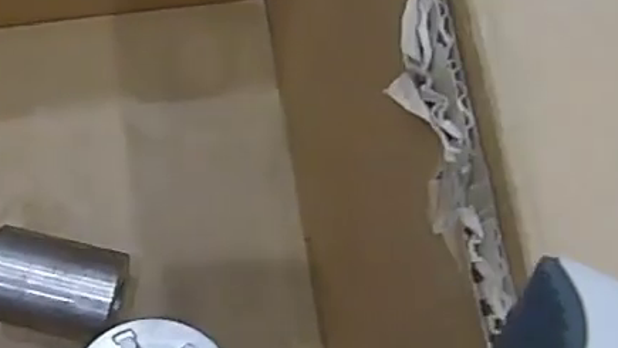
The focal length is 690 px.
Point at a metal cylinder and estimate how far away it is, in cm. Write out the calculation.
Pixel: (36, 279)
Edges: (41, 330), (61, 237)
Apparent span = sqrt((61 - 41)^2 + (330 - 237)^2) = 95 px
Real span: about 3.5 cm
Distance = focal length * real span / apparent span = 690 * 3.5 / 95 = 25.4 cm
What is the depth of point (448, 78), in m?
0.145
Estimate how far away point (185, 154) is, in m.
0.290
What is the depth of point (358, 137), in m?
0.203
